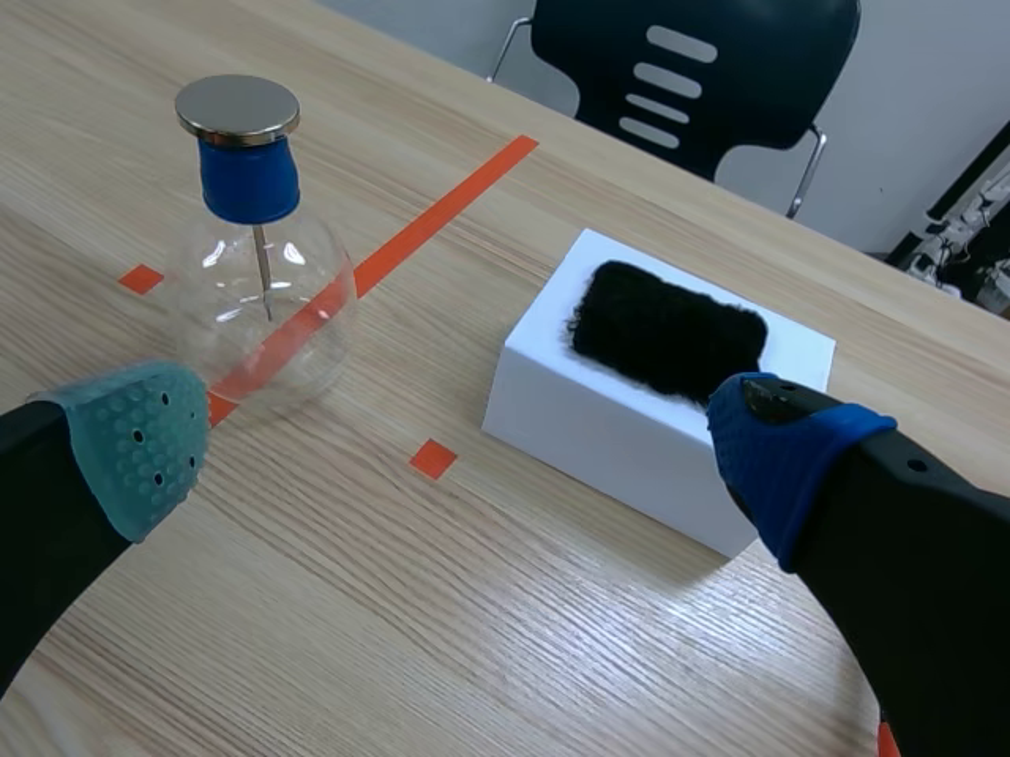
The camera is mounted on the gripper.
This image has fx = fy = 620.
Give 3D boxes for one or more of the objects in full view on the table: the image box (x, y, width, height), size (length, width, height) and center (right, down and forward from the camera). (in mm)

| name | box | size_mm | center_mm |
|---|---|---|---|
| clear glass bottle | [167, 76, 188, 332] | [72, 70, 154] | [-114, -45, 291] |

